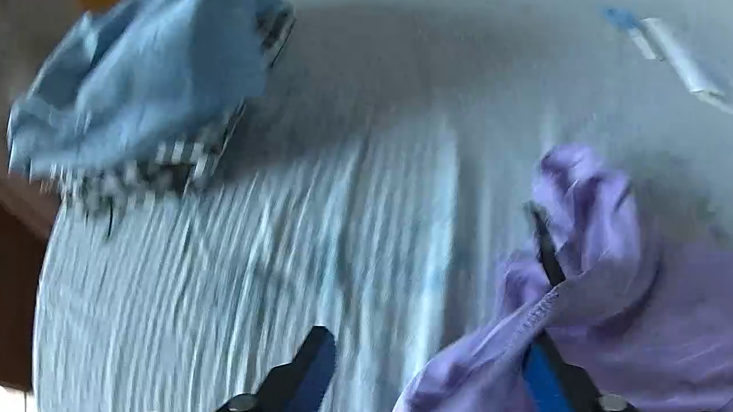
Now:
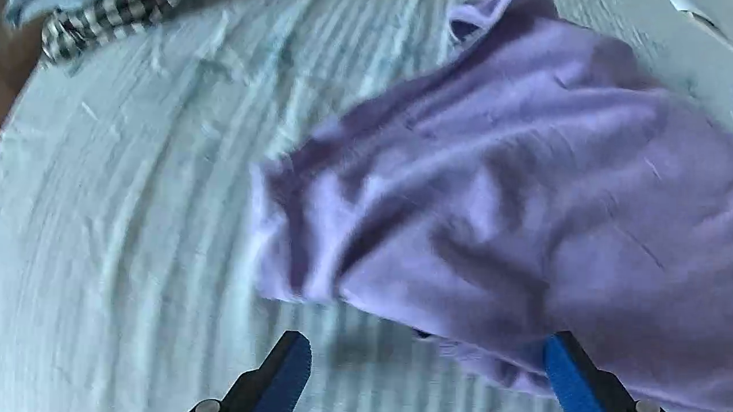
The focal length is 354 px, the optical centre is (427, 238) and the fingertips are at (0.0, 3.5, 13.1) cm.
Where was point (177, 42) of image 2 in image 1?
[222, 232]
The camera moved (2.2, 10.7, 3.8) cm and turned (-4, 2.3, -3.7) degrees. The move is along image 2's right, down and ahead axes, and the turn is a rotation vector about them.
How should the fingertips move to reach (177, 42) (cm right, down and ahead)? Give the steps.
Match in image 1: (222, 232)
Lens distortion: too large to triangulate
Depth ≈ 17.1 cm
Right of the camera ≈ -17.3 cm
Down from the camera ≈ -13.6 cm
Offset = (right, down, depth) - fingertips = (-17.3, -13.6, 17.1) - (0.0, 3.5, 13.1) = (-17.3, -17.1, 4.0) cm
Is that point where the fingertips would close? no
